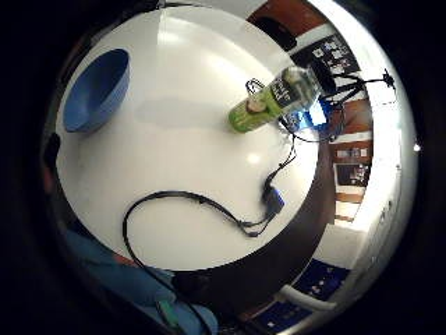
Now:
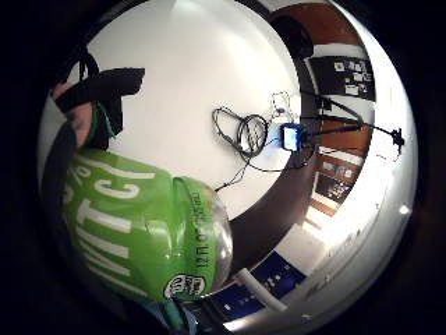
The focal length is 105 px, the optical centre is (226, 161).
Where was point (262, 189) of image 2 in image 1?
[308, 175]
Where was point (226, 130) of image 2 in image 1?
hidden
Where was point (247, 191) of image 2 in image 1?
[297, 179]
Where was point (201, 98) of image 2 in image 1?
[231, 70]
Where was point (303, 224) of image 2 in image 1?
[335, 222]
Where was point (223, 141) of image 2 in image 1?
hidden
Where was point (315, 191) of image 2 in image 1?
[339, 185]
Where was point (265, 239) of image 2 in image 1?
[303, 251]
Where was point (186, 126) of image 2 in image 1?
[222, 92]
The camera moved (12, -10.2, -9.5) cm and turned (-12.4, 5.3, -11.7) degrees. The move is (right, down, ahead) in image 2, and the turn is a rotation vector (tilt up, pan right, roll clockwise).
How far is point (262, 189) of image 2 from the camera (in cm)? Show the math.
Same point in image 1: (308, 175)
Lens distortion: too large to triangulate
Depth ≈ 51.7 cm
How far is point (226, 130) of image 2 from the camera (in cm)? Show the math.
Same point in image 1: hidden, so can't triangulate
Depth ≈ 33.8 cm
